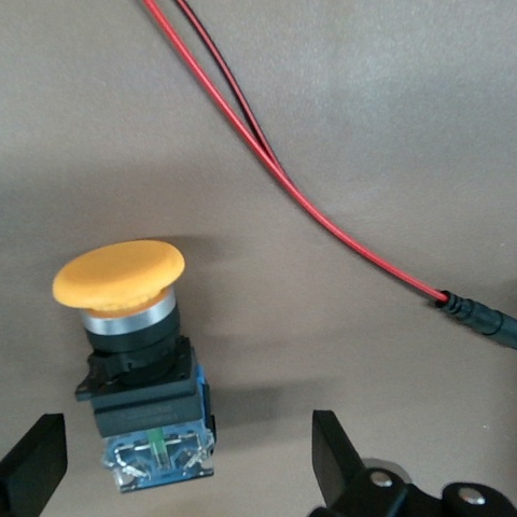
### left or right to line up w/ the yellow-capped button located at (134, 361)?
left

